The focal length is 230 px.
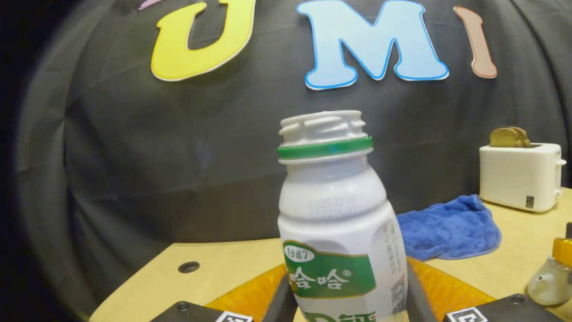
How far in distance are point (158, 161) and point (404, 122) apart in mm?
475

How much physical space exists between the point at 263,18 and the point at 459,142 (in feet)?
1.53

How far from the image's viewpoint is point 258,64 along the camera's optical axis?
13.82 inches

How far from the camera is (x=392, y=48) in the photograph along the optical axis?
32.1 cm

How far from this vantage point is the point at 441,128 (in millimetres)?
327

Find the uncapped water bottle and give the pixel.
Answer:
[340,243]

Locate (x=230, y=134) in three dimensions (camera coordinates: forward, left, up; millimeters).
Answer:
(369, 97, 50)

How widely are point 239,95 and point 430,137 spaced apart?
348mm

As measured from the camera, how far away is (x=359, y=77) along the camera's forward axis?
1.103 ft

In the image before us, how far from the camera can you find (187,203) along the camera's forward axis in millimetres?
396

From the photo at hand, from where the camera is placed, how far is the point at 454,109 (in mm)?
313

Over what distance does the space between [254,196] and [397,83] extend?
1.099 ft

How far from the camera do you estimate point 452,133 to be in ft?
1.05

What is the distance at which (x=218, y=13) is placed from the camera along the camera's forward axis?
356 millimetres

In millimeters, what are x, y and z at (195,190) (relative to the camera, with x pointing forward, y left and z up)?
(389, 171, -60)
